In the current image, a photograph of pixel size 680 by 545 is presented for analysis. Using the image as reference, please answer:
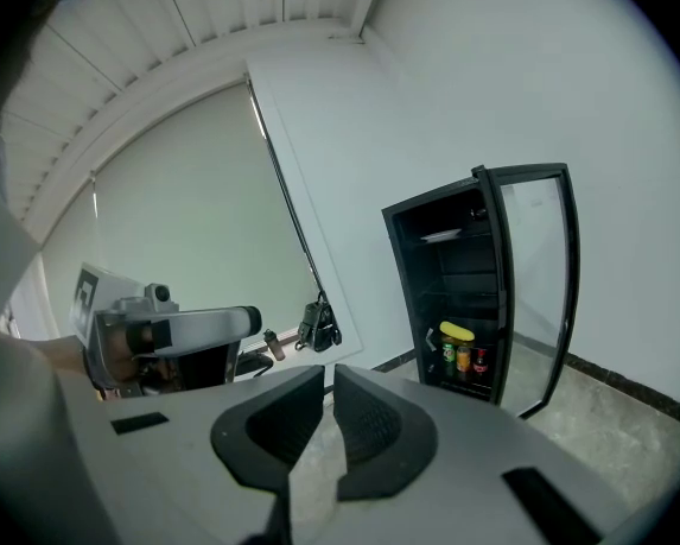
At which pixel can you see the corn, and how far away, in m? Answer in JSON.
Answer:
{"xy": [457, 331], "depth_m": 0.671}

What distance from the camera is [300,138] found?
0.937m

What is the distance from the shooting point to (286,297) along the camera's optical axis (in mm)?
1269

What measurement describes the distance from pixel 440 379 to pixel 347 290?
71.4 cm

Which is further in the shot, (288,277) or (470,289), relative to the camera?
(288,277)

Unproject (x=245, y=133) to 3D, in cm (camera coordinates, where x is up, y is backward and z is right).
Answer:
(104.2, -104.8, -69.5)

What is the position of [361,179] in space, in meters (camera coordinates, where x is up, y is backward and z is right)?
(0.563, -1.022, 0.132)

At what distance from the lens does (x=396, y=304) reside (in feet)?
3.759

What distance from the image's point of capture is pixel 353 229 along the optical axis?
104.6cm

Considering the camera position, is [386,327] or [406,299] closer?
[406,299]

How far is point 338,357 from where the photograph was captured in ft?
3.739

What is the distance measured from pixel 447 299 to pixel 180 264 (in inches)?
70.79

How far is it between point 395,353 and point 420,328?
0.576 m

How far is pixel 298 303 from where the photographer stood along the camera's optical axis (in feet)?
4.231

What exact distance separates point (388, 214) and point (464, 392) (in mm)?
859

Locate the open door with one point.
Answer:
(532, 268)

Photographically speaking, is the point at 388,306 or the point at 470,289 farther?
the point at 388,306

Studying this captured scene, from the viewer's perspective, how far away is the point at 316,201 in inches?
39.16

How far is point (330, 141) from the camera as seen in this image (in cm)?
96.7
